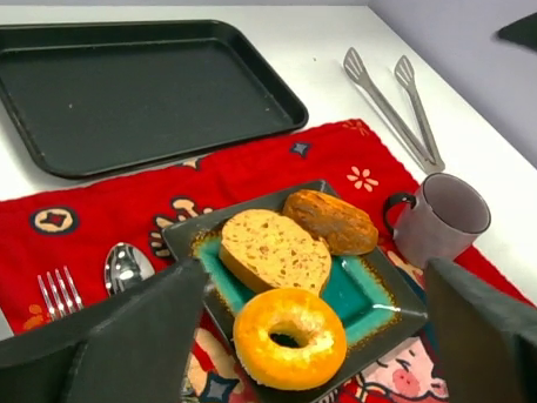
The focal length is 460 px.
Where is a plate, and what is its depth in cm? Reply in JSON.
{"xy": [380, 309], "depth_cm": 47.7}
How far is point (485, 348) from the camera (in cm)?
9.3
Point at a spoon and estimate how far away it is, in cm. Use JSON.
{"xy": [129, 267], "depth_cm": 38.9}
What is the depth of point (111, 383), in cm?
8.7
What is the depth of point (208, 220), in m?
0.454
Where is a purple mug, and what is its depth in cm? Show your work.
Pixel: (440, 221)
Edges: (394, 241), (481, 196)
Size in the image = √((481 − 394)² + (241 − 196)²) = 98 px
True size ≈ 11.5 cm
Distance from the camera = focal length × true size / size in the image = 460 × 11.5 / 98 = 54.0 cm
